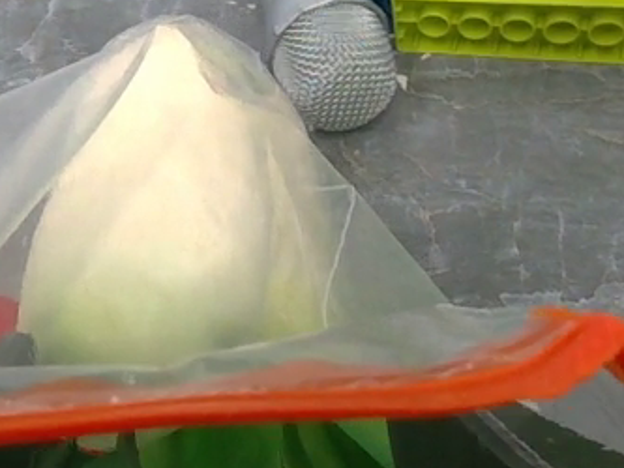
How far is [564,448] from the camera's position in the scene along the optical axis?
0.311 feet

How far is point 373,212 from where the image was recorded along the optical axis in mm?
314

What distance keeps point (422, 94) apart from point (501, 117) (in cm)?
3.3

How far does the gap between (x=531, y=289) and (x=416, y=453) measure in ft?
0.58

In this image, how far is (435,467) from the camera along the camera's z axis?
11.5 cm

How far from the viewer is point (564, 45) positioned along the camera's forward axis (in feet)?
1.10

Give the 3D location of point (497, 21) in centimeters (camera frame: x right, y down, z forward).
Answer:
(7.1, -8.3, 33.0)

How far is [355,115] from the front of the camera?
31.6cm

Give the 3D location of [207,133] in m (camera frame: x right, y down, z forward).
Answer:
(-0.023, -0.021, 0.173)

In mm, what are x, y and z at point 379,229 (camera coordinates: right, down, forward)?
(23, -1, 298)

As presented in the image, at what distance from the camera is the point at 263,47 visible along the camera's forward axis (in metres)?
0.36

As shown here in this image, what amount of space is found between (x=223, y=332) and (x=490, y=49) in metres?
0.23

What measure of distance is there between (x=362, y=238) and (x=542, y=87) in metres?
0.10

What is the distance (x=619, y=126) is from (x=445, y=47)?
7.5cm

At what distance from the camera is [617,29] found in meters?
0.32

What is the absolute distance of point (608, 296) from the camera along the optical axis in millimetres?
286

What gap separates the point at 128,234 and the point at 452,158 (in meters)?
0.19

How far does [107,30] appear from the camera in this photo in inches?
15.22
